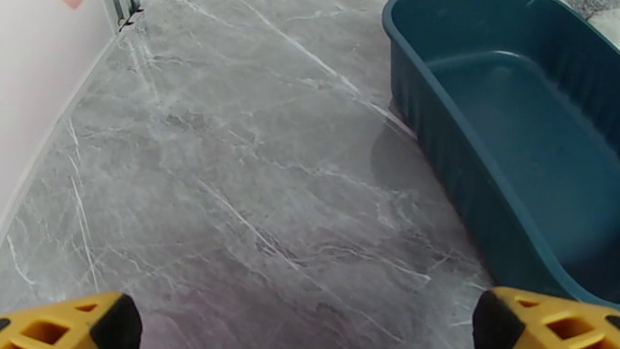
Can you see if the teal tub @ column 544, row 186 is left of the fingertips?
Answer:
nope
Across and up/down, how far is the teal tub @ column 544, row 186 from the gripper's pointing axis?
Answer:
14.3 centimeters right, 4.6 centimeters down.
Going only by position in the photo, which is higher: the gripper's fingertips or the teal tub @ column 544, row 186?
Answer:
The teal tub @ column 544, row 186.
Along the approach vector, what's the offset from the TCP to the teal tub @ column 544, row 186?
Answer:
10.7 centimeters forward.
